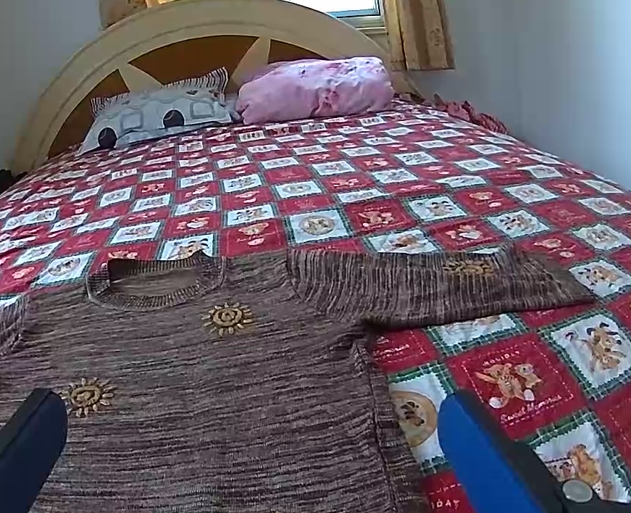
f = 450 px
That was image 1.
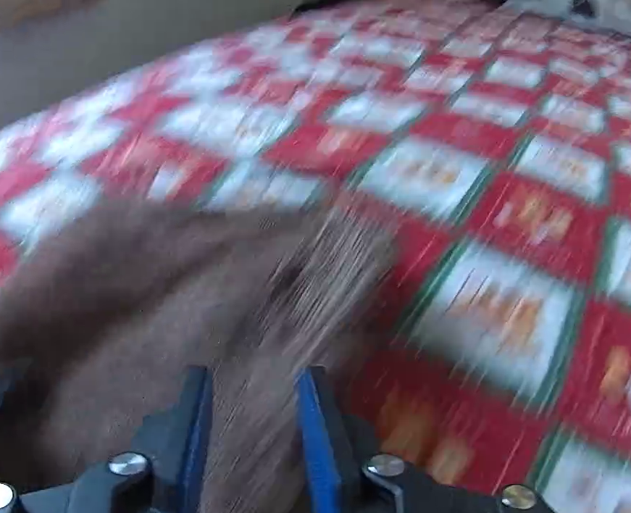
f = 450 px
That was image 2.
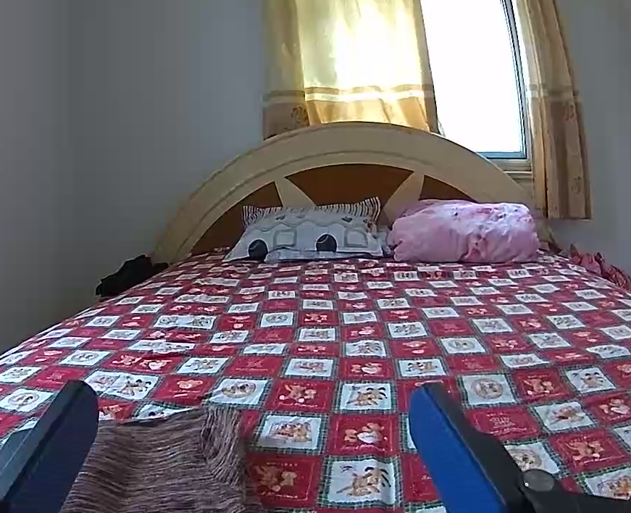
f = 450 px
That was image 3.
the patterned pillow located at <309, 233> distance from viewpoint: 1.71m
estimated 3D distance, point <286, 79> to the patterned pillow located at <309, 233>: 0.75m
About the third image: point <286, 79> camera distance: 1.91m
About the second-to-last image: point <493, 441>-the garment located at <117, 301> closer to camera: point <493, 441>
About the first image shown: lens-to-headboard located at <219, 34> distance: 1.68m
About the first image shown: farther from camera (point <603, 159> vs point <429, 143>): point <603, 159>
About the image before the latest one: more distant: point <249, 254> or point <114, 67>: point <114, 67>
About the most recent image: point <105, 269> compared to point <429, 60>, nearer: point <429, 60>
